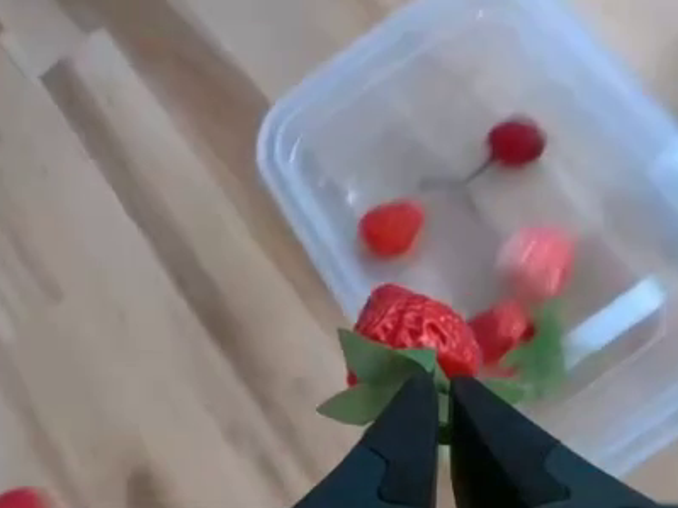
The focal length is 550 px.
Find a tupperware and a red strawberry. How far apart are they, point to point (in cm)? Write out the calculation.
Tupperware: pixel (296, 133), depth ≈ 21.1 cm
Red strawberry: pixel (418, 325), depth ≈ 12.3 cm
Difference across the image ≈ 8.2 cm
Depth difference = 21.1 - 12.3 = 8.8 cm
Total distance = √(difference across the image² + depth difference²) = √(8.2² + 8.8²) = 12.0 cm
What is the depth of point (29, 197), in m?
0.28
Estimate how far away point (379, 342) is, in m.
0.12
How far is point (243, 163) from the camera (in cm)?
26.5
